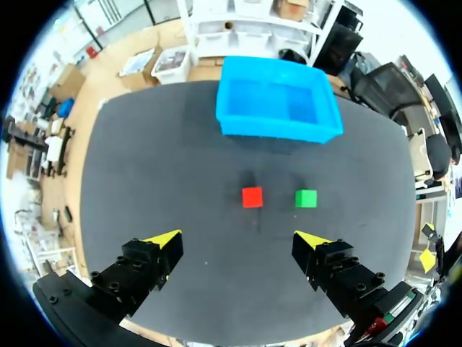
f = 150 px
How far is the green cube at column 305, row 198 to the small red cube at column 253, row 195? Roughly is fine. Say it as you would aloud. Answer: nine centimetres
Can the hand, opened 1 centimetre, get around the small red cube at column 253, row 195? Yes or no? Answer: no
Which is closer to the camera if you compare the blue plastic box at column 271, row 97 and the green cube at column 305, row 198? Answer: the green cube
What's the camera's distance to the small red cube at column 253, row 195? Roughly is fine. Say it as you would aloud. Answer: twenty-four centimetres
